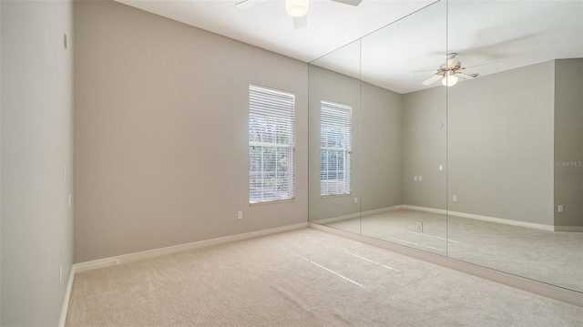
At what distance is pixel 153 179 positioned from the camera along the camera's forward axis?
3355 mm

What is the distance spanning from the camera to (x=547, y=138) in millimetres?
2488

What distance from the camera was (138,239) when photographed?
3240 mm

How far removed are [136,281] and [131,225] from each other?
32.0 inches

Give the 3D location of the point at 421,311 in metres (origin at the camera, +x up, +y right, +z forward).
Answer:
(-1.21, 1.05, 2.09)

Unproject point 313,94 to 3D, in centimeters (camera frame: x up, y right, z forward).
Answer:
(131, 42, 489)

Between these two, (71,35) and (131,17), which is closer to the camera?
(71,35)

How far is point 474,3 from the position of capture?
2.79 meters

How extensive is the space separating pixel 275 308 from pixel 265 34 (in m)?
3.61

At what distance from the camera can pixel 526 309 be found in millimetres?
2131

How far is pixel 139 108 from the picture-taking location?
3.26 meters

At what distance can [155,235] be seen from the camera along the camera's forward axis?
336 cm

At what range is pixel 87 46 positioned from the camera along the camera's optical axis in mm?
2926

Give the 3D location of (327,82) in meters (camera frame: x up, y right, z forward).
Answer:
(1.47, 0.65, 4.69)

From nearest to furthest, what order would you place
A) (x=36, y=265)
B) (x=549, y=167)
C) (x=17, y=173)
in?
1. (x=17, y=173)
2. (x=36, y=265)
3. (x=549, y=167)

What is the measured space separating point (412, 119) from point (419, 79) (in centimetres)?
52

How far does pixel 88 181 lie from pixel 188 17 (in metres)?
2.40

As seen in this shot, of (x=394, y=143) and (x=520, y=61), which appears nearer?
(x=520, y=61)

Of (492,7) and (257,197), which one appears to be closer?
(492,7)

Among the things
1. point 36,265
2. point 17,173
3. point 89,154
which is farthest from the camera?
point 89,154

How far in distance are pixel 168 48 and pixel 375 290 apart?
12.5ft

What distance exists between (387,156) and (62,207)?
3.76 metres

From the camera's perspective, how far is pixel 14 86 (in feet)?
3.30
